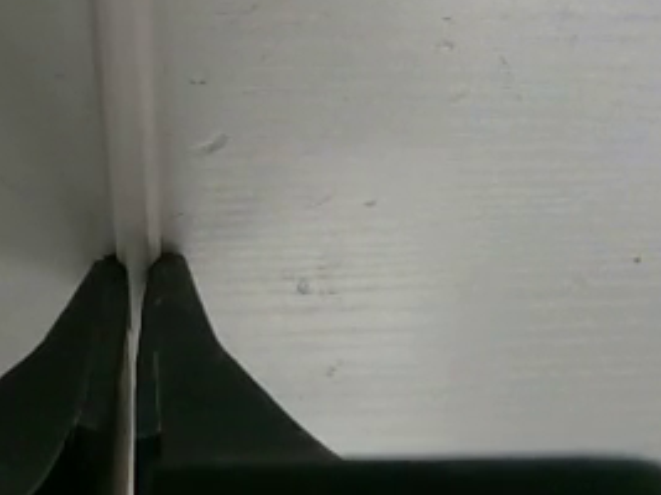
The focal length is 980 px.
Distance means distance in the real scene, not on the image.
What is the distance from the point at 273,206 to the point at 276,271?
0.044 ft

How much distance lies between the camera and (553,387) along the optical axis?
18.2 centimetres

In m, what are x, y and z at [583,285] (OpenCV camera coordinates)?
(0.039, 0.006, 0.164)

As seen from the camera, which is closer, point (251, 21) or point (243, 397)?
point (243, 397)

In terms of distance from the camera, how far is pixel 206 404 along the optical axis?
0.089 meters

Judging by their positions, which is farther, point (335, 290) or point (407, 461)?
point (335, 290)

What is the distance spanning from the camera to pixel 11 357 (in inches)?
6.22

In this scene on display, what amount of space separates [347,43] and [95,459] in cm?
6.7

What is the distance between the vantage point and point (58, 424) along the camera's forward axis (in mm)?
83

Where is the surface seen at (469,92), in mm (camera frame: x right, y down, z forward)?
(18, -21, 132)

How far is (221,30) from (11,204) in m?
0.041

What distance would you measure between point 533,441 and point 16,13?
0.418 ft

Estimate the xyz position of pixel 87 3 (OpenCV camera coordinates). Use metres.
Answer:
(-0.029, -0.029, 0.113)

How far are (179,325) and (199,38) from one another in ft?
0.118

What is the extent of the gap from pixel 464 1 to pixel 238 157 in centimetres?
3.6

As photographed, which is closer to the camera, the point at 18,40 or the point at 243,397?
the point at 243,397

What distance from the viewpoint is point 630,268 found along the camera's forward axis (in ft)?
0.531

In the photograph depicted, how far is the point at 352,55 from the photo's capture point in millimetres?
125

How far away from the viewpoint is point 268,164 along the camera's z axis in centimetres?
13.6

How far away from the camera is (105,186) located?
13.5 cm

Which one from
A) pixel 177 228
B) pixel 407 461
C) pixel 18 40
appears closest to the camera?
pixel 407 461

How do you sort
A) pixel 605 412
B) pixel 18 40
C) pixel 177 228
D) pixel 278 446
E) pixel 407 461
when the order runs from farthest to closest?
pixel 605 412, pixel 177 228, pixel 18 40, pixel 278 446, pixel 407 461

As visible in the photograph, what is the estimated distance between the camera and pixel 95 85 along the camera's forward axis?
12.2cm
